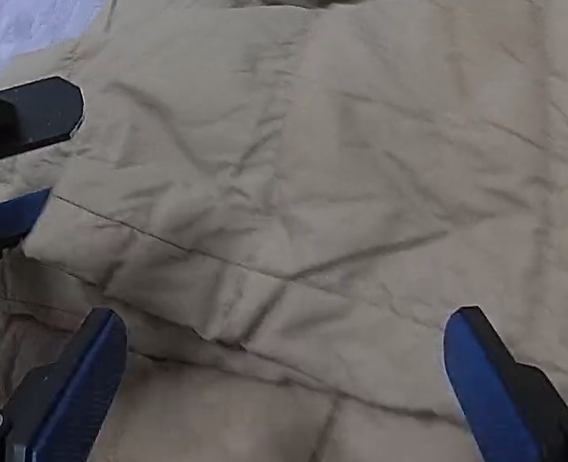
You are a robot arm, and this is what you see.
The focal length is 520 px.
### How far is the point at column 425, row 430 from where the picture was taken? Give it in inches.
5.8 inches

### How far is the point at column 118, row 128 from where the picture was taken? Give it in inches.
9.2 inches

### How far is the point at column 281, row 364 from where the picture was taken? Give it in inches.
6.6 inches

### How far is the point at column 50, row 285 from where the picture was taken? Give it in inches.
9.1 inches

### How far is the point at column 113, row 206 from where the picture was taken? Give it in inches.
8.5 inches

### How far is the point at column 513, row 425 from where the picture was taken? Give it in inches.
3.0 inches

